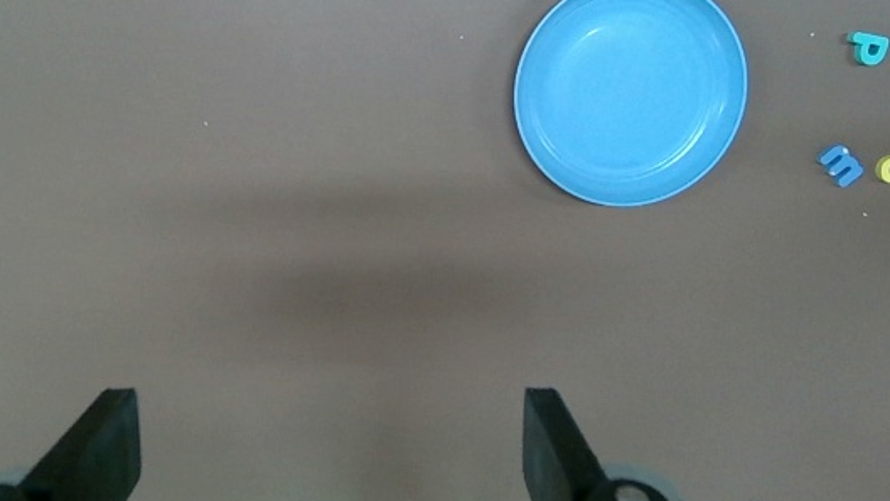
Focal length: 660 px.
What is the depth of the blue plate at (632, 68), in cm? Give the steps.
True size ~ 19.3 cm
Opposite edges: (516, 89), (745, 89)
Size in pixels = 745 - 516 = 229 px
Depth = focal length * true size / size in pixels = 660 * 19.3 / 229 = 55.6 cm
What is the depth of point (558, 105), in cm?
57.1
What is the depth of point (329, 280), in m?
0.607
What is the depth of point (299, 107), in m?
0.579
